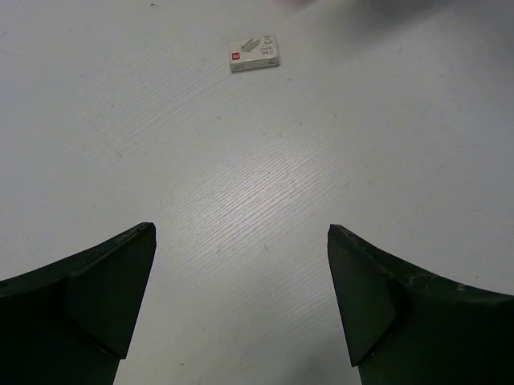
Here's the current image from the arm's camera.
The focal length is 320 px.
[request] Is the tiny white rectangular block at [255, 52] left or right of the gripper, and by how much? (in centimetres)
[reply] 0.9 to the right
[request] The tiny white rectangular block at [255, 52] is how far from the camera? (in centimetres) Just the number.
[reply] 34.7
